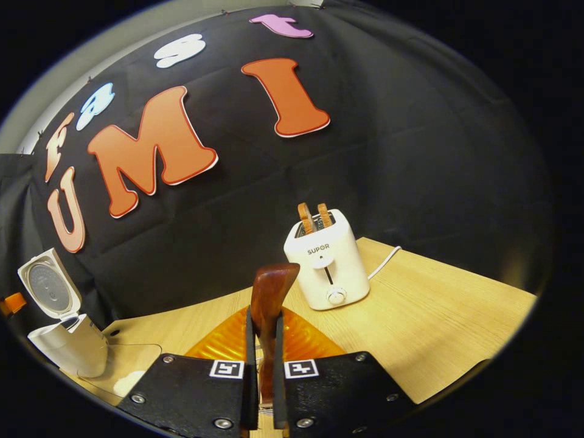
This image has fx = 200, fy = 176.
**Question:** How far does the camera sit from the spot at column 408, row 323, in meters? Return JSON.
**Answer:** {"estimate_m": 0.221}

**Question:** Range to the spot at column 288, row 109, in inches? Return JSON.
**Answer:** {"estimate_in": 16.5}

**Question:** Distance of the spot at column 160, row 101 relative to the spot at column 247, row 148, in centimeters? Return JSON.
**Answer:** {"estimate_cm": 29.6}

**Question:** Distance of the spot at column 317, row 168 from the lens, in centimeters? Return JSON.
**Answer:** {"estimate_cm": 48.0}

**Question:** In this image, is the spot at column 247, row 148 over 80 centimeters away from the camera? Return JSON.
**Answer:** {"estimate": false}

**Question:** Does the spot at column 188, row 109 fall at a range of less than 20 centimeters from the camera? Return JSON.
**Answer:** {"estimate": false}

